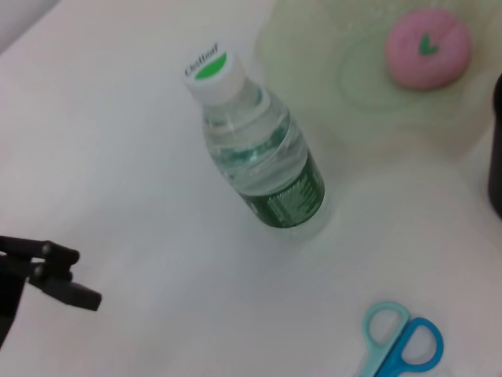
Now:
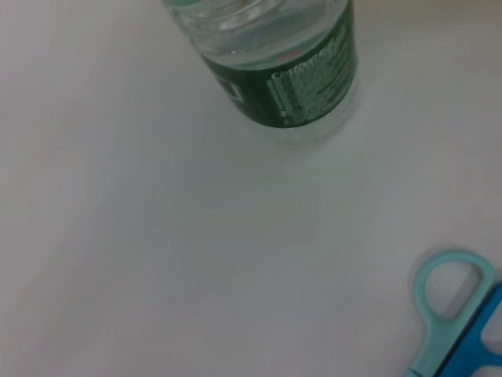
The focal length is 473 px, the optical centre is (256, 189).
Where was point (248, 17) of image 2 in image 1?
[254, 172]
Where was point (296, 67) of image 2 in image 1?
[281, 194]
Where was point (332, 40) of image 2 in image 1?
[299, 181]
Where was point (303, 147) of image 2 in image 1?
[298, 242]
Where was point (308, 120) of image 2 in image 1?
[296, 223]
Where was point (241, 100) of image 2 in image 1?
[257, 212]
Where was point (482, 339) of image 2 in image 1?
[402, 357]
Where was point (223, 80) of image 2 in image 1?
[246, 201]
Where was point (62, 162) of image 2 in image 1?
[152, 253]
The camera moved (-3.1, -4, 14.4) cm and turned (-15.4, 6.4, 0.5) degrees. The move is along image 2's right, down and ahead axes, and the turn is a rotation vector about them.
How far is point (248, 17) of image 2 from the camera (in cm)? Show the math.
In image 1: (254, 172)
Lens distortion: small
Corrected for the turn = (254, 172) rotated by (15.4, -6.4, -0.5) degrees = (198, 40)
Shift in x = 198 − 248 = -50 px
Pixels from centre = 198 − 256 = -58 px
Depth = (focal length × move right − pixels from centre × move ahead) / shift = (473 × (-3.1) − (-58) × 14.4) / (-50) = (-1466.3 − (-835.2)) / (-50) = -631.1 / (-50) = 12.6 cm
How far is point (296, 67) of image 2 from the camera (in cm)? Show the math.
In image 1: (281, 194)
Lens distortion: small
Corrected for the turn = (281, 194) rotated by (15.4, -6.4, -0.5) degrees = (227, 64)
Shift in x = 227 − 296 = -69 px
Pixels from centre = 227 − 256 = -29 px
Depth = (focal length × move right − pixels from centre × move ahead) / shift = (473 × (-3.1) − (-29) × 14.4) / (-69) = (-1466.3 − (-417.6)) / (-69) = -1048.7 / (-69) = 15.2 cm
